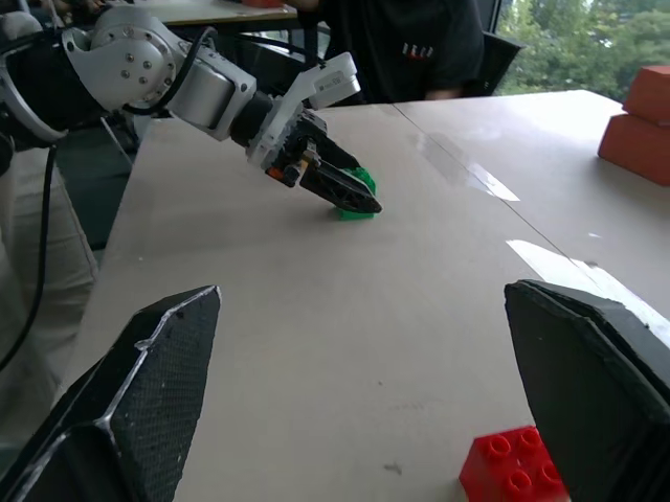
- Euclidean distance point x=283, y=214 to the red cube near x=513, y=470: 296 mm
- far object the red cube near x=513, y=470 vs point x=643, y=483: The red cube near x=513, y=470
- point x=420, y=321 camera range: 291 mm
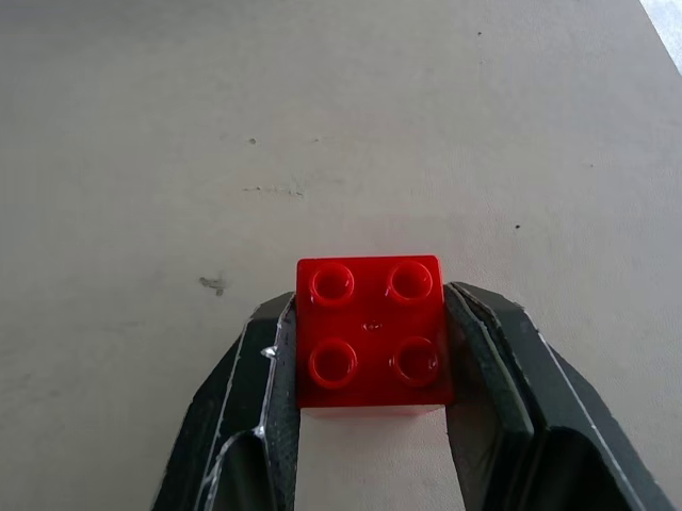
- Euclidean distance point x=269, y=220 to the red cube near x=370, y=333: 59 mm
- far object the red cube near x=370, y=333 vs point x=159, y=217: Point x=159, y=217
- point x=339, y=147 camera range: 139 mm
